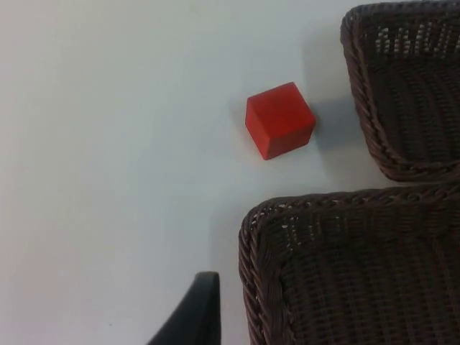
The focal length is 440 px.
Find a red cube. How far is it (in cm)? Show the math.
Position in the image: (279, 118)
Opposite edges: (249, 132), (309, 108)
Apparent span = √((309 − 249)² + (132 − 108)²) = 65 px
Physical span ≈ 6.6 cm
Distance = focal length × physical span ÷ apparent span = 440 × 6.6 ÷ 65 = 44.7 cm
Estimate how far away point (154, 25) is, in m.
0.51
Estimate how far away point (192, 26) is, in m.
0.51
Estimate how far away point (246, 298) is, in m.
0.33
